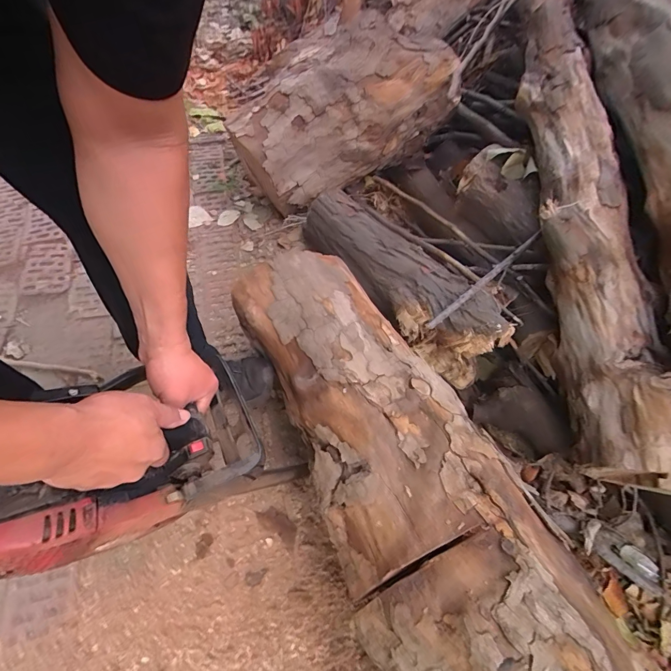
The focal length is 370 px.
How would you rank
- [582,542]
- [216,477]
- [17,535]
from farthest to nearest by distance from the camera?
[582,542] > [216,477] > [17,535]

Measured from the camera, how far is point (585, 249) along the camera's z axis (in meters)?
0.725

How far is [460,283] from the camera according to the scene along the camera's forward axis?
0.822 metres

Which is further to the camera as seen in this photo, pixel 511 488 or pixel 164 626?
pixel 164 626

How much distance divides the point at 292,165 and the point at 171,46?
0.792m

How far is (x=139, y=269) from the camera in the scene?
0.404m

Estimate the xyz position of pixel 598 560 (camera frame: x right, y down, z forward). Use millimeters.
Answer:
(518, 442, 720)

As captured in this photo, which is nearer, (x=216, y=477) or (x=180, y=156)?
(x=180, y=156)

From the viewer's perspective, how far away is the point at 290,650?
2.003ft

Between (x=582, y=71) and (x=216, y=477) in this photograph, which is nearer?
(x=216, y=477)

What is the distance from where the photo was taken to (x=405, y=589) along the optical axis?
0.468 metres

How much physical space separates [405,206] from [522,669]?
4.000 ft

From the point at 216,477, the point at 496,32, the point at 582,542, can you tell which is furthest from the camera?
the point at 496,32

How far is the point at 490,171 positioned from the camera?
0.971 m

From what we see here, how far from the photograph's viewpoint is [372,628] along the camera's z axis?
0.495 m

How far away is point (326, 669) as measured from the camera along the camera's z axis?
599 mm

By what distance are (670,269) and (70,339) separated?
1338mm

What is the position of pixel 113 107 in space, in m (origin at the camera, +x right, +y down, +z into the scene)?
(-0.188, -0.193, 0.310)

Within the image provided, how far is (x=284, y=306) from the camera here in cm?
70.9

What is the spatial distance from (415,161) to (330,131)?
38.7 centimetres

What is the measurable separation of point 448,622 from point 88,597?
0.620 m

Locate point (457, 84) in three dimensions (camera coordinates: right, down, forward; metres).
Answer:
(0.329, -0.679, 0.989)

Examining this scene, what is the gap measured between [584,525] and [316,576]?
1.768 feet
